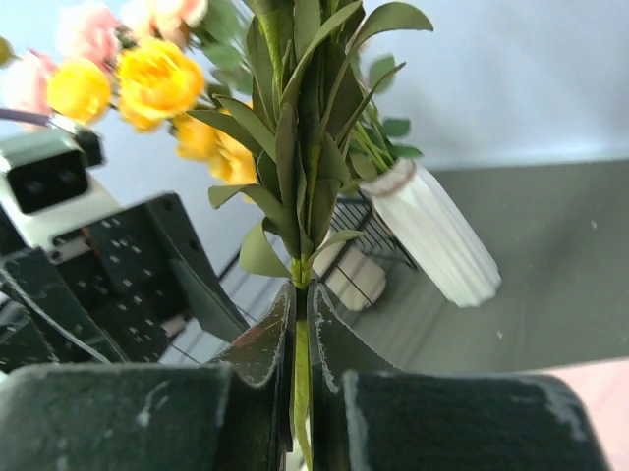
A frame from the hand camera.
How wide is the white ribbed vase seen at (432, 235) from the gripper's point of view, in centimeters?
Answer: 7.9cm
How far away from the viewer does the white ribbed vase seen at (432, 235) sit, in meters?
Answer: 0.450m
